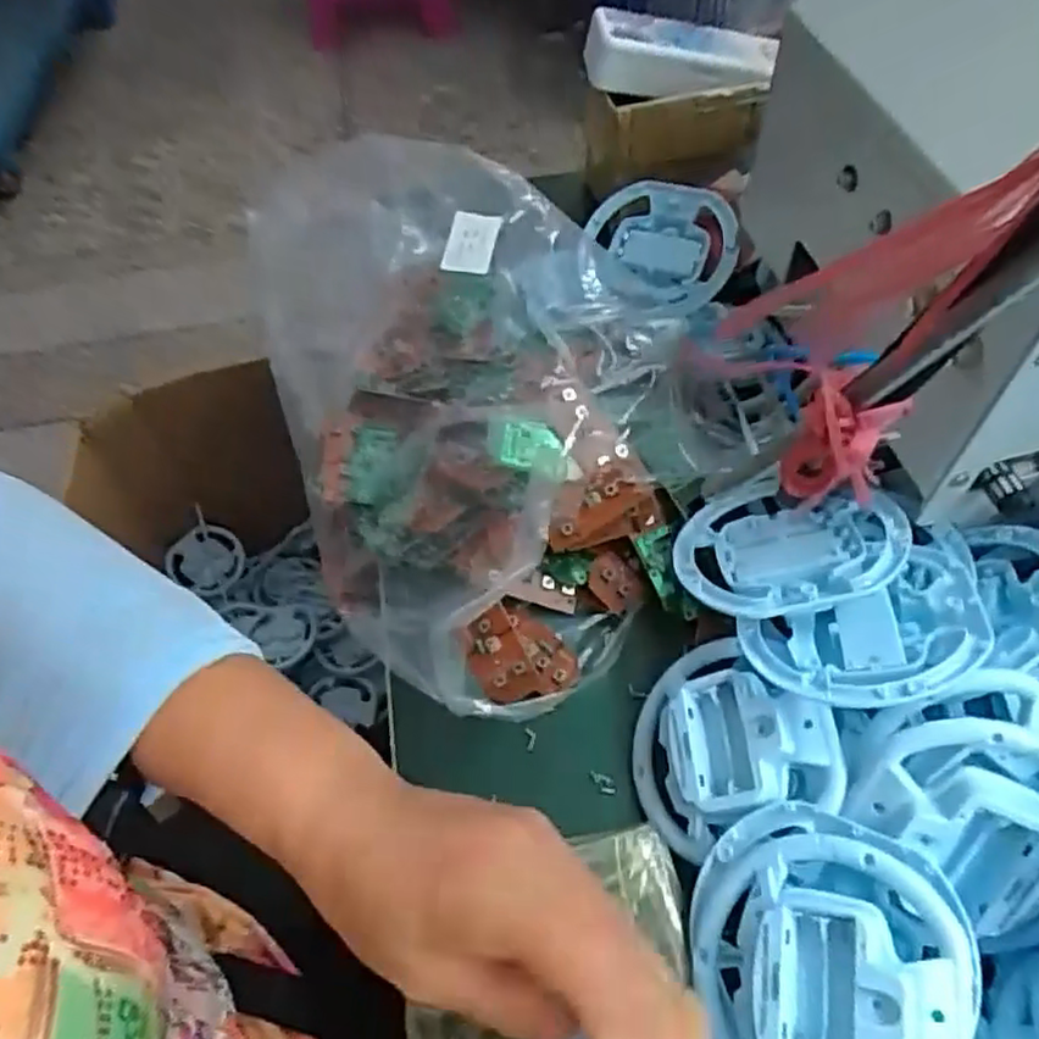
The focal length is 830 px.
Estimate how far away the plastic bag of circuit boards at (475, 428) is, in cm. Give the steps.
Edge pixels: (379, 136), (527, 720)
Real size ≈ 36.0 cm
Apparent size = sqrt((527 - 379)^2 + (720 - 136)^2) = 602 px
Distance from the camera = focal length * real size / apparent size = 830 * 36.0 / 602 = 49.6 cm
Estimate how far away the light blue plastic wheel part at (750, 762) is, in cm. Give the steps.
Edge pixels: (634, 786), (832, 710)
Real size ≈ 9.8 cm
Apparent size = sqrt((832 - 634)^2 + (786 - 710)^2) = 212 px
Distance from the camera = focal length * real size / apparent size = 830 * 9.8 / 212 = 38.4 cm
